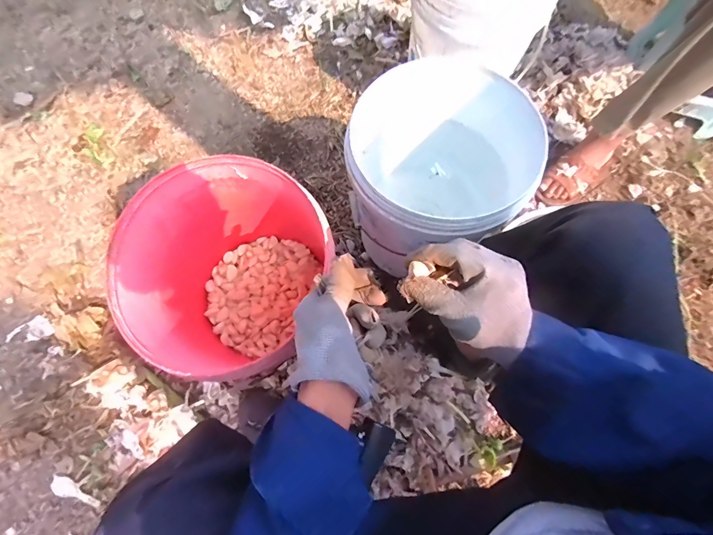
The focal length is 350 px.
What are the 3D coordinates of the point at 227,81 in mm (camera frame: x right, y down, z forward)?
(-373, -538, 1012)

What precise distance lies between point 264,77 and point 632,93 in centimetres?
93.0

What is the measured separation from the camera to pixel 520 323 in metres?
0.31

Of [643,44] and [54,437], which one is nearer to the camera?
[54,437]

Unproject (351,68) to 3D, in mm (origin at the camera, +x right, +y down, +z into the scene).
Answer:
(-17, -599, 1052)

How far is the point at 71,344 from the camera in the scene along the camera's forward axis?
0.76 meters

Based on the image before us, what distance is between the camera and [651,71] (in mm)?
710

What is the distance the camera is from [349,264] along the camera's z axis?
349mm

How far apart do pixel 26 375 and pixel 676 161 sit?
174.9cm

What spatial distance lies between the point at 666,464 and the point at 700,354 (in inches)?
29.98

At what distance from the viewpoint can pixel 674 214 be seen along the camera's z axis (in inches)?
37.52

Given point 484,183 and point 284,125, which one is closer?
point 484,183

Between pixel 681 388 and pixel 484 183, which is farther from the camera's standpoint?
pixel 484 183

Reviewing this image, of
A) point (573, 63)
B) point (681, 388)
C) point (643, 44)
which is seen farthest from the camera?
point (643, 44)

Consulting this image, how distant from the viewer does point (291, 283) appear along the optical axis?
0.76 m

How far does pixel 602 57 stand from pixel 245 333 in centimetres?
123.1

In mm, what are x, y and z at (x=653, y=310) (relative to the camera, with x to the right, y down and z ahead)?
(319, 46, 376)

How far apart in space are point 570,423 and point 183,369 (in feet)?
1.43

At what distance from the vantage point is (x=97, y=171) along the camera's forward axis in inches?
35.89

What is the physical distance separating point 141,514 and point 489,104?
27.78 inches

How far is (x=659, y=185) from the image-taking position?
97.5 centimetres

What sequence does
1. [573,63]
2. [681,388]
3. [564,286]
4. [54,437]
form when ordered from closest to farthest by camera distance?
1. [681,388]
2. [564,286]
3. [54,437]
4. [573,63]

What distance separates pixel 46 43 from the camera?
103.6cm
